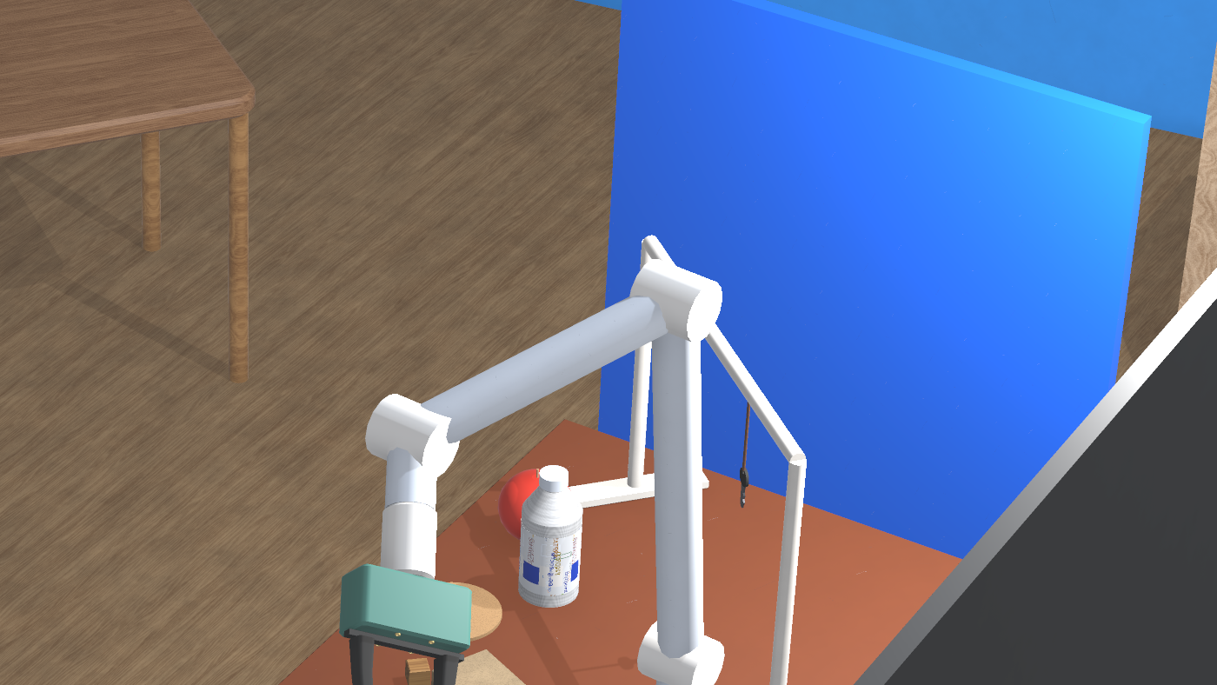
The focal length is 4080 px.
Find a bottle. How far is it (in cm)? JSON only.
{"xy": [550, 542], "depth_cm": 417.7}
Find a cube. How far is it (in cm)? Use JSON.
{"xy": [417, 672], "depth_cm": 408.5}
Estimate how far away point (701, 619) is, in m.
3.864
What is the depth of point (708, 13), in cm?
430.0
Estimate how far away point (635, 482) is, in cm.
438.9
